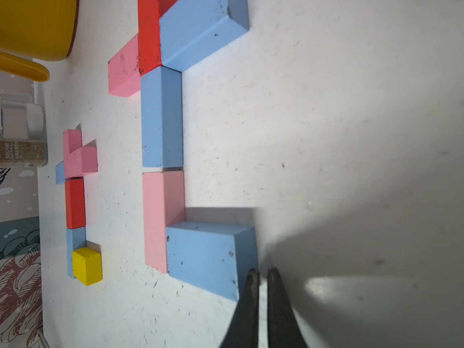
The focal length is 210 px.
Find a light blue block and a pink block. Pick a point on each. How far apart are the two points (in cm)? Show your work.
Light blue block: pixel (162, 81), depth ~ 13.1 cm
Pink block: pixel (163, 199), depth ~ 13.0 cm
Gap across the image ~ 6.9 cm
Depth gap = 13.1 - 13.0 = 0.1 cm
Distance = sqrt(gap across the image**2 + depth gap**2) = sqrt(6.9**2 + 0.1**2) = 6.9 cm
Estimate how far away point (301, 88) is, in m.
0.088
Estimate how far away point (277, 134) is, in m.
0.096
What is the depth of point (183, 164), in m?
0.142
